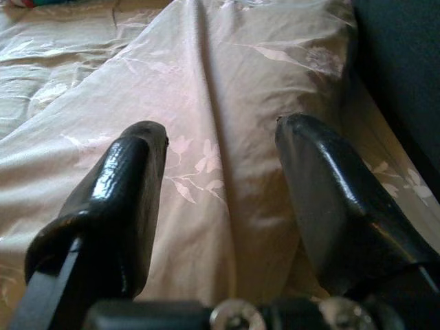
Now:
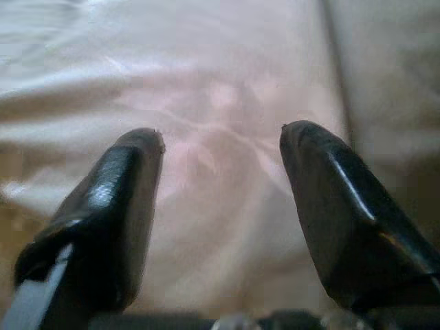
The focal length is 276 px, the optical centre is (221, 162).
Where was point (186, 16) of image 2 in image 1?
[126, 104]
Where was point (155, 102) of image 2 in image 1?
hidden
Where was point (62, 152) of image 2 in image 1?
[33, 207]
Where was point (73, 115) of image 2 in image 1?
[41, 179]
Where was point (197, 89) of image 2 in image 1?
hidden
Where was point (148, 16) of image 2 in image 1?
[97, 105]
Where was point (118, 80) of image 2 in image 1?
[76, 151]
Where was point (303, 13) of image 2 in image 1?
[204, 97]
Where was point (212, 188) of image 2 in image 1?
hidden
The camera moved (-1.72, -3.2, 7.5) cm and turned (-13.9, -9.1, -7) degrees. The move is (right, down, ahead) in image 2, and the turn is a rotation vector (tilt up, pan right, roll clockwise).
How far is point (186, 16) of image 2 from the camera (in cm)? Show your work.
Same point in image 1: (126, 104)
Lens distortion: small
Without the rotation = (126, 104) rotated by (13.9, 9.1, 7) degrees = (179, 23)
Shift in x = 179 − 186 = -7 px, too small to triangulate
Depth ≈ 22.4 cm
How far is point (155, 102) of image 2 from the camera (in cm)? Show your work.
Same point in image 1: hidden, so can't triangulate
Depth ≈ 17.7 cm
